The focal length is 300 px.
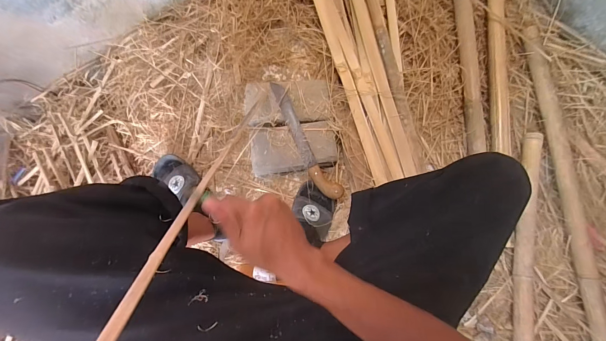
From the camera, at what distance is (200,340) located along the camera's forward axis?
33.9cm

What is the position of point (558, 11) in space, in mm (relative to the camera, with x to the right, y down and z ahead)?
(679, -423, 784)

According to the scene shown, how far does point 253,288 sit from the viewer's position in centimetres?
39.0

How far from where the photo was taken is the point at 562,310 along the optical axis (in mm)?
709

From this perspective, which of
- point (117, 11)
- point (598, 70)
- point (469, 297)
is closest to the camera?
point (469, 297)

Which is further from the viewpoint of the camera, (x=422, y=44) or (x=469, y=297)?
(x=422, y=44)

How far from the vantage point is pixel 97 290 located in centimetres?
29.5

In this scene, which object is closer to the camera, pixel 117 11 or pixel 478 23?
pixel 117 11

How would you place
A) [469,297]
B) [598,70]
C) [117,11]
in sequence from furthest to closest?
[598,70] > [117,11] > [469,297]

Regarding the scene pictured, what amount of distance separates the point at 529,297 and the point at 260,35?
91.3 centimetres

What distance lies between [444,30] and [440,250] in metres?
0.653

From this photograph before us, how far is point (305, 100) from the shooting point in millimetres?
730

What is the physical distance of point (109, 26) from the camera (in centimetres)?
71.9

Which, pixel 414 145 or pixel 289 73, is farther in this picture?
pixel 289 73

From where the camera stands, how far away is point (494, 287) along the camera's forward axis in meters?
0.725

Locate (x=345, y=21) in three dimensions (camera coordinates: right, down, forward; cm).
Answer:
(10.8, -38.3, 75.8)

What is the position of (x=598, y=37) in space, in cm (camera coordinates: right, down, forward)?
(76.4, -34.3, 76.4)

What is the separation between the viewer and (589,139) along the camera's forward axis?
79.4cm

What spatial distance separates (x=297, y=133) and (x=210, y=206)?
1.471ft

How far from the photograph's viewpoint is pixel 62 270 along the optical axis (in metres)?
0.277

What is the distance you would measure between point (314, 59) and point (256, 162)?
334 millimetres

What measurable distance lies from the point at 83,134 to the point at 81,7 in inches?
11.78

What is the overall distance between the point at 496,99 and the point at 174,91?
0.835 metres
